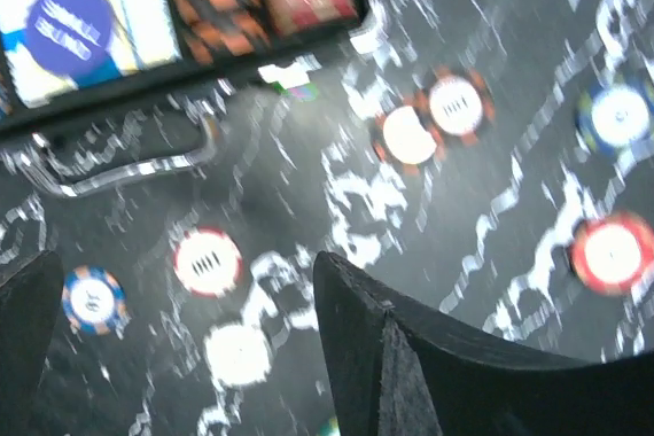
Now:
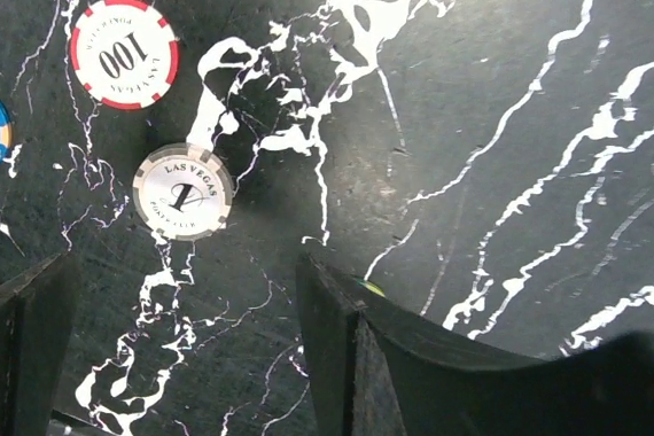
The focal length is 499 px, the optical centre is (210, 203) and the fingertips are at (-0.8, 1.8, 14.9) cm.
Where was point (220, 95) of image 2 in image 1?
[266, 290]
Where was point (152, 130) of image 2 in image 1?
[220, 310]
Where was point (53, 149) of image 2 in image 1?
[152, 321]
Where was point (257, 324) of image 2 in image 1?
out of view
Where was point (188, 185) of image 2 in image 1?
[243, 349]
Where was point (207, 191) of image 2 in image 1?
[255, 354]
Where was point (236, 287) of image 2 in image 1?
[271, 425]
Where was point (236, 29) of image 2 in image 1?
[277, 250]
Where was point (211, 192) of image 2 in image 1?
[258, 355]
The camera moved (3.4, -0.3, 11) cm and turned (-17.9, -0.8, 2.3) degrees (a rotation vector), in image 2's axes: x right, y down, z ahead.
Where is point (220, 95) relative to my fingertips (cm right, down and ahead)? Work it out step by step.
Match in image 1: (266, 290)
Lens distortion: small
Without the rotation = (266, 290) rotated by (17.9, 0.8, -2.3) degrees = (273, 130)
Parallax in x = 273 − 220 = 53 px
Pixels from centre = 273 − 210 = 63 px
Depth = (focal length × move right − pixels from centre × move ahead) / parallax = (499 × 3.4 − 63 × 11) / 53 = (1696.6 − 693) / 53 = 1003.6 / 53 = 18.9 cm
Right of the camera = (x − centre x) × depth / focal length = (220 − 210) × 18.9 / 499 = 0.4 cm
Down from the camera = (y − centre y) × depth / focal length = (95 − 203) × 18.9 / 499 = -4.1 cm
Offset = (right, down, depth) − fingertips = (0.4, -4.1, 18.9) − (-0.8, 1.8, 14.9) = (1.2, -5.9, 4.0) cm
Between the fingers? no
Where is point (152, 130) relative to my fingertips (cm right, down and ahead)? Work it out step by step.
Match in image 1: (220, 310)
Lens distortion: small
Without the rotation = (220, 310) rotated by (17.9, 0.8, -2.3) degrees = (228, 152)
Parallax in x = 228 − 152 = 76 px
Pixels from centre = 228 − 210 = 18 px
Depth = (focal length × move right − pixels from centre × move ahead) / parallax = (499 × 3.4 − 18 × 11) / 76 = (1696.6 − 198) / 76 = 1498.6 / 76 = 19.7 cm
Right of the camera = (x − centre x) × depth / focal length = (152 − 210) × 19.7 / 499 = -2.3 cm
Down from the camera = (y − centre y) × depth / focal length = (130 − 203) × 19.7 / 499 = -2.9 cm
Offset = (right, down, depth) − fingertips = (-2.3, -2.9, 19.7) − (-0.8, 1.8, 14.9) = (-1.5, -4.7, 4.8) cm
Between the fingers? no
